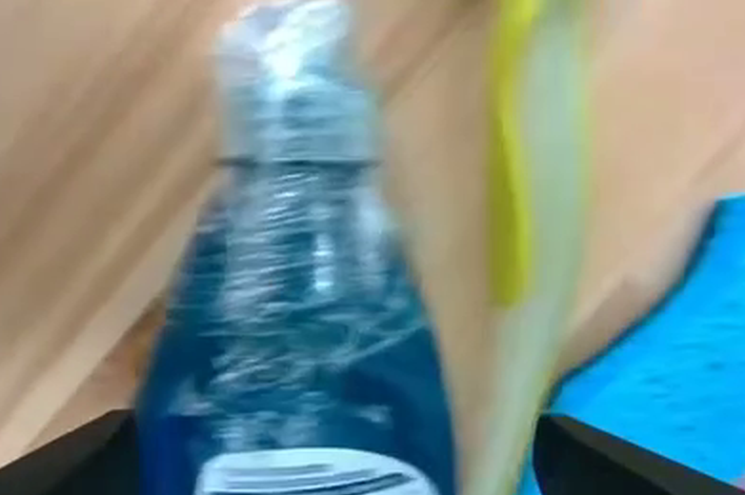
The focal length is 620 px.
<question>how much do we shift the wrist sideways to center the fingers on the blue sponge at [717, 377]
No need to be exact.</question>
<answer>4 inches right</answer>
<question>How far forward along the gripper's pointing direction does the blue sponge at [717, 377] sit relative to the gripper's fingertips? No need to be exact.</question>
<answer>2 inches</answer>
